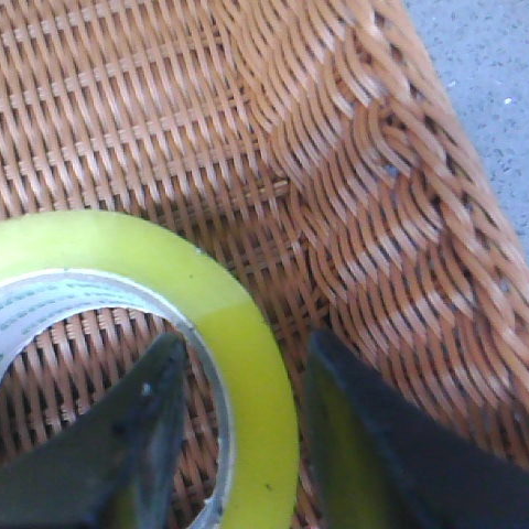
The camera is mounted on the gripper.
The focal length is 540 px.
**How far ahead of the fingertips, along the gripper's axis, is the brown wicker basket seen at (x=285, y=132), in centimeters? Roughly is fine. Digits only.**
9

**how do i move the hand so it points straight at the brown wicker basket seen at (x=285, y=132), left/right and up/down
(Unit: centimeters) Roughly is fine. Digits only. Use signs: + is right and up.**
2, 4

